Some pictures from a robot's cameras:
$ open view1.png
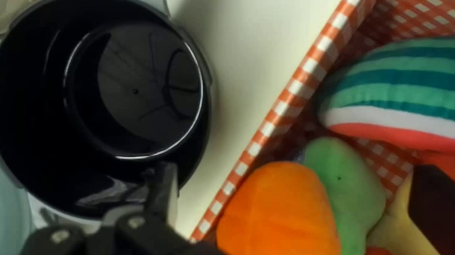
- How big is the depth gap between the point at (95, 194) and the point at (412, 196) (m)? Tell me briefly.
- Around 0.081 m deeper.
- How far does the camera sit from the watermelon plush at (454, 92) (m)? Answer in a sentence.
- It's 0.187 m away.
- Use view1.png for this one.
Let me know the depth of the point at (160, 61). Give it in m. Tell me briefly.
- 0.277 m or so.
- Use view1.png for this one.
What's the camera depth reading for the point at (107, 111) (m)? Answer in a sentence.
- I'd estimate 0.286 m.
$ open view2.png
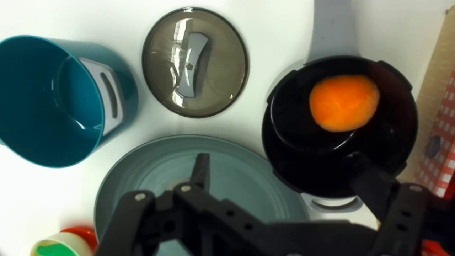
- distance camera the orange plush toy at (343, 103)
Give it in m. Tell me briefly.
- Roughly 0.226 m.
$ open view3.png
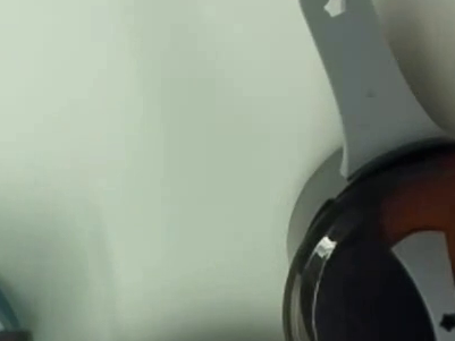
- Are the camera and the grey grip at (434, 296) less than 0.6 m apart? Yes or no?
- yes
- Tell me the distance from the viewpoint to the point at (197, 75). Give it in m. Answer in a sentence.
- I'd say 0.399 m.
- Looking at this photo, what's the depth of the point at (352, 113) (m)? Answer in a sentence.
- The point at (352, 113) sits about 0.331 m away.
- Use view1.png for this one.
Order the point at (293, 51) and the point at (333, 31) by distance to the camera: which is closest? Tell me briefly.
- Closer: the point at (333, 31)
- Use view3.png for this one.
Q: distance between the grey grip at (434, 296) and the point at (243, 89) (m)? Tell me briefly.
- Around 0.135 m, point to point.
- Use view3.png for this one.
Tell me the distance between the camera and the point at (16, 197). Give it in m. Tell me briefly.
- Approximately 0.405 m.
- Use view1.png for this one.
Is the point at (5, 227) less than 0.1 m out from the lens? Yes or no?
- no
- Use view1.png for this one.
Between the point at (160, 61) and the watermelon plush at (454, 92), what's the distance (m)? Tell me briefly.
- Roughly 0.167 m.
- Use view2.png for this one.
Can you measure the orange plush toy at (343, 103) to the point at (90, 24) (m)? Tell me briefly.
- Best guess: 0.268 m.
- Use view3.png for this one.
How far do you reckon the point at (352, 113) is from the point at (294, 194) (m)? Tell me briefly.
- 0.087 m or so.
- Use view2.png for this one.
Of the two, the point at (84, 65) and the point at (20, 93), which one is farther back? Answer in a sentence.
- The farther one is the point at (20, 93).
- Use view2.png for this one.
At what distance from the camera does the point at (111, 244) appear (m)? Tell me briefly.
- 0.084 m, roughly.
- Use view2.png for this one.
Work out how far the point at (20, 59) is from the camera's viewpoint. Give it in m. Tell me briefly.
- Estimated at 0.242 m.
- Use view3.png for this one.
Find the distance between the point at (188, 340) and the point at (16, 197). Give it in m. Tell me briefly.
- Just about 0.114 m.
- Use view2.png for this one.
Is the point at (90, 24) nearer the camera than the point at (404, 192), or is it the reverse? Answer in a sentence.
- That's the point at (404, 192).
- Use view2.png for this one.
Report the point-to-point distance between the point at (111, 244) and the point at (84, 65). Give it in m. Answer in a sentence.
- My estimate is 0.171 m.
